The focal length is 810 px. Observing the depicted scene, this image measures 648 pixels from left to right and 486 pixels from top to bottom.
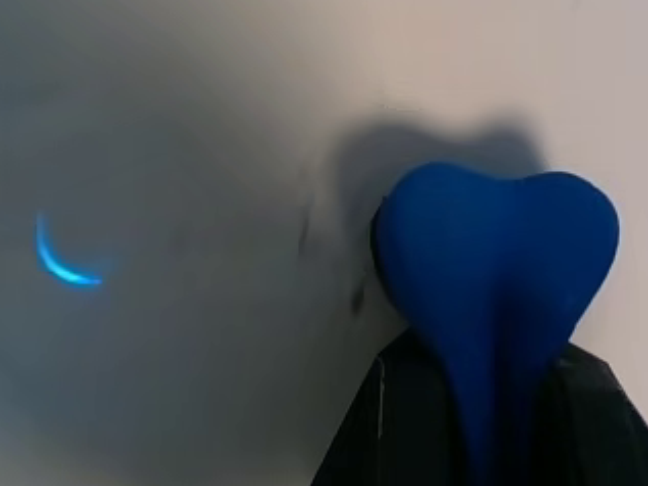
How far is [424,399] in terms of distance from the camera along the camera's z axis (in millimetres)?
100

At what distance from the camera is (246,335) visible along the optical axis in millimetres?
138

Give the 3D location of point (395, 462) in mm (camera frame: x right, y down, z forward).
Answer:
(8, 25, 90)

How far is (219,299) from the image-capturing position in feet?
0.446

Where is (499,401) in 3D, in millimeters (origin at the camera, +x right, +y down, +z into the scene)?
(24, 22, 107)

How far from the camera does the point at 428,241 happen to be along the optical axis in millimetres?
112

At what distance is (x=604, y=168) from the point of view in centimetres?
14.8

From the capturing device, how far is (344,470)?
0.091 metres

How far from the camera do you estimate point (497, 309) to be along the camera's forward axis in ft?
0.363

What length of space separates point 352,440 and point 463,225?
35mm

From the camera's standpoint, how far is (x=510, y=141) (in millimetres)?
144

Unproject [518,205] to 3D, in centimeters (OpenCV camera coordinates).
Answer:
(2.8, -0.5, 11.4)

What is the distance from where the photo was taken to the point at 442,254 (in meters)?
0.112

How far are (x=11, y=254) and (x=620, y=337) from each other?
4.31 inches
